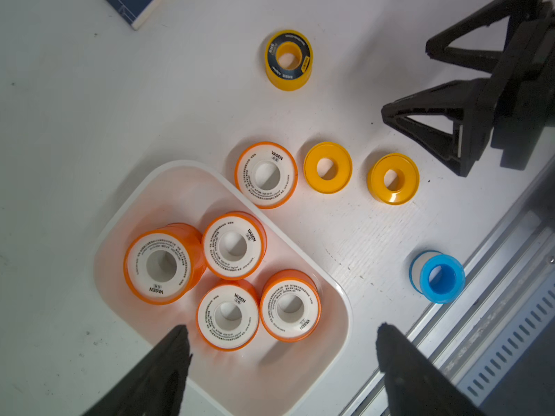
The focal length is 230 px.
- Please find the distance between the yellow roll located at x=289, y=78 and the gripper's fingertips. Answer in a sentence.
- The distance separating the yellow roll located at x=289, y=78 from the fingertips is 24.7 cm.
- Please find the distance between the orange sealing tape spool located at x=164, y=260 and the gripper's fingertips. Answer in a sentence.
- The distance separating the orange sealing tape spool located at x=164, y=260 from the fingertips is 20.4 cm.
